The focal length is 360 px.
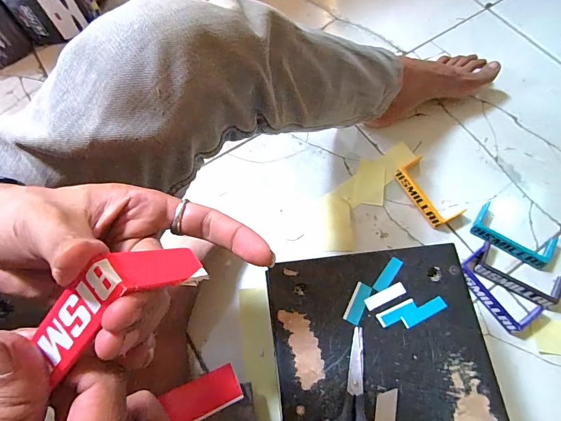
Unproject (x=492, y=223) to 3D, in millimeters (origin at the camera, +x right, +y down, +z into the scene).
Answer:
(310, 18, 520)

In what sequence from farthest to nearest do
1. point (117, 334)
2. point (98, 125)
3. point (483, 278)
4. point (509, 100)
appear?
1. point (509, 100)
2. point (483, 278)
3. point (98, 125)
4. point (117, 334)

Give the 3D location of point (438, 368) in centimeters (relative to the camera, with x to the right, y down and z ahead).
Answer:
(14.8, 14.8, 33.5)

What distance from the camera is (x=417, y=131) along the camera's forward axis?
596 millimetres

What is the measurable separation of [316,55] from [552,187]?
45.1 centimetres

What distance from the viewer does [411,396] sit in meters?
0.326

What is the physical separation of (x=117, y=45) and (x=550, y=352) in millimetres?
579

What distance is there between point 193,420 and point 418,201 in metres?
0.414

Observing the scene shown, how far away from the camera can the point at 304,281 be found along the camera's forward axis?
1.217 ft

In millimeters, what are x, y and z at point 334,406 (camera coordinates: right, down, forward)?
(49, 178, 323)

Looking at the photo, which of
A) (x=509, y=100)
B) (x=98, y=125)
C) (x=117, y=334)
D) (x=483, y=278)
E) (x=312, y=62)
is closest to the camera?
(x=117, y=334)

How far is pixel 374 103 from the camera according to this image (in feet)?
1.573

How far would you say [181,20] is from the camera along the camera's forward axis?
22.2 centimetres

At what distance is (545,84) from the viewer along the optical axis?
2.065 feet

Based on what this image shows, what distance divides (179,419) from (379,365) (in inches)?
8.70

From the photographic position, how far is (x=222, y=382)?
0.406m

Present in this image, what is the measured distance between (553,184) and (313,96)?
1.432 ft

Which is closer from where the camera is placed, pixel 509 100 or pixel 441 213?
pixel 441 213

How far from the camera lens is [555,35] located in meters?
0.657

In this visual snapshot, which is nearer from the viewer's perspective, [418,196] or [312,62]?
[312,62]

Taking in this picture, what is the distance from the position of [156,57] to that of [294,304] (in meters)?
0.254

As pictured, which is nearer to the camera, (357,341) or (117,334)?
(117,334)

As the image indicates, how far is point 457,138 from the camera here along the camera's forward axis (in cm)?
58.9
